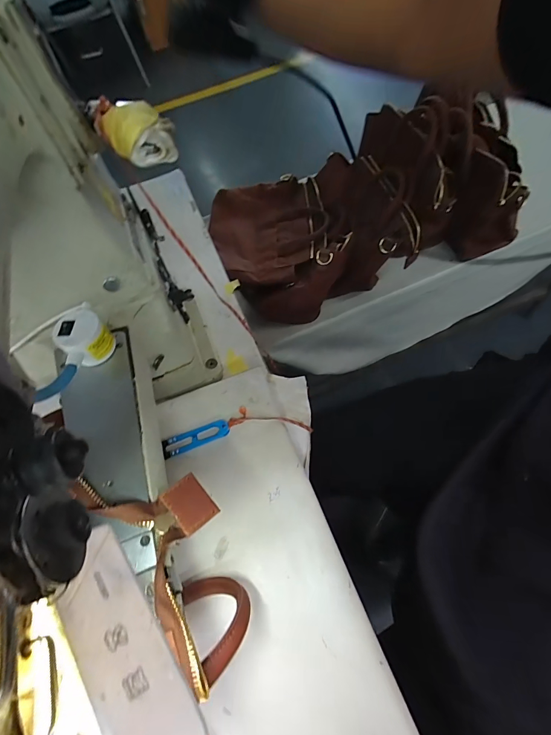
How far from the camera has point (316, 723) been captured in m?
0.276

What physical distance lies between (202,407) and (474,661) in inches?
15.76

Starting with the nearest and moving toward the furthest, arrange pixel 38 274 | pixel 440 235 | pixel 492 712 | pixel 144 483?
pixel 144 483
pixel 38 274
pixel 492 712
pixel 440 235

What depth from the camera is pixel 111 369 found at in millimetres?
297

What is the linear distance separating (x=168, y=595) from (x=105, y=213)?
282 mm

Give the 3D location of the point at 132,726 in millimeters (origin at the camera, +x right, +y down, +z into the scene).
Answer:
(-36, 91, 91)

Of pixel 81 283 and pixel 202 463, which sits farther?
pixel 202 463

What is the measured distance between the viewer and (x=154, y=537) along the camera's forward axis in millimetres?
228

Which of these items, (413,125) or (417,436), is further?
(413,125)

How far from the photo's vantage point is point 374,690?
280 millimetres

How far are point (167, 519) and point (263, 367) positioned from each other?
9.90 inches

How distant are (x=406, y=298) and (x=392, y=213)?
7.77 inches

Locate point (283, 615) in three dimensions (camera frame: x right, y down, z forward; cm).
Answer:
(0.7, 21.6, 31.1)

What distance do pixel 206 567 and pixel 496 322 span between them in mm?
1362

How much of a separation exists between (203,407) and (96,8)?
259.2cm

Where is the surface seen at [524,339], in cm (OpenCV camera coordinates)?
(92.4, -10.2, 132.3)

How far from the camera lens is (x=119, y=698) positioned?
9.4cm

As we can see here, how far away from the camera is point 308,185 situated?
0.796 metres

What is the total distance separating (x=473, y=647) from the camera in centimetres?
39.1

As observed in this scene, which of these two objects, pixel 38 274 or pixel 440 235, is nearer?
pixel 38 274

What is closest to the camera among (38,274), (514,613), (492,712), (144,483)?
(144,483)

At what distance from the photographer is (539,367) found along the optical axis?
19.29 inches

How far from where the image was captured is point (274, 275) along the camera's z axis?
68.5cm
